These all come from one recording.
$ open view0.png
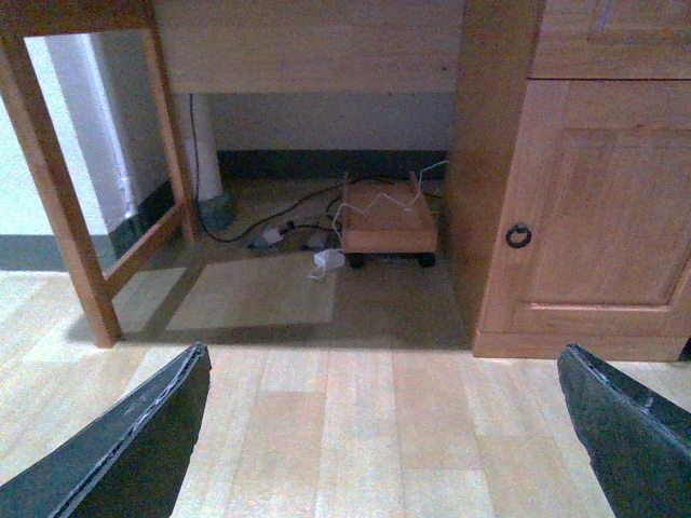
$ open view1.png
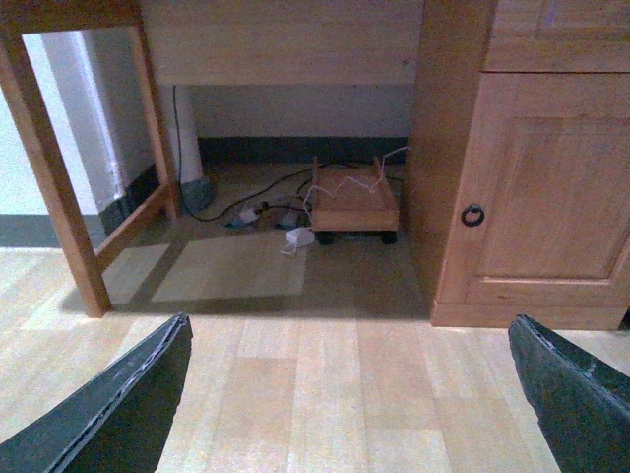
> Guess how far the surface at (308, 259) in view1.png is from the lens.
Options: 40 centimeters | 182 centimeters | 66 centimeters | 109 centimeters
109 centimeters
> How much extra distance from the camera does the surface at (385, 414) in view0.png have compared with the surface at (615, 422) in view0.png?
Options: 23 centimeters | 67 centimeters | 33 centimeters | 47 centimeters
67 centimeters
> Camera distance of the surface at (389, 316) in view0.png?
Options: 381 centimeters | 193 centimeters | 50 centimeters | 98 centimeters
98 centimeters
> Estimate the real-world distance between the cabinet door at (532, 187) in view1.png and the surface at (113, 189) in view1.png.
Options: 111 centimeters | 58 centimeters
111 centimeters
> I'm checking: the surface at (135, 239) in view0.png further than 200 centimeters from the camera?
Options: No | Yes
No
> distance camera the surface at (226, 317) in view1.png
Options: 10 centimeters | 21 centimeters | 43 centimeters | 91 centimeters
91 centimeters
